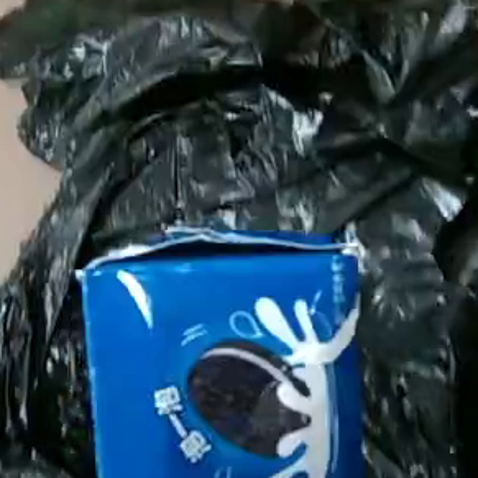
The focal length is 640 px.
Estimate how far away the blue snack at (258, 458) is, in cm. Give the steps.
Real span ≈ 4.4 cm
Edge pixels: (96, 463), (362, 456)
Span in pixels = sqrt((362 - 96)^2 + (463 - 456)^2) = 266 px
Depth = focal length * real span / span in pixels = 640 * 4.4 / 266 = 10.6 cm
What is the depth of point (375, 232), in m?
0.239
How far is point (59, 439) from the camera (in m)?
0.324
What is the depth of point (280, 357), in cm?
9.8
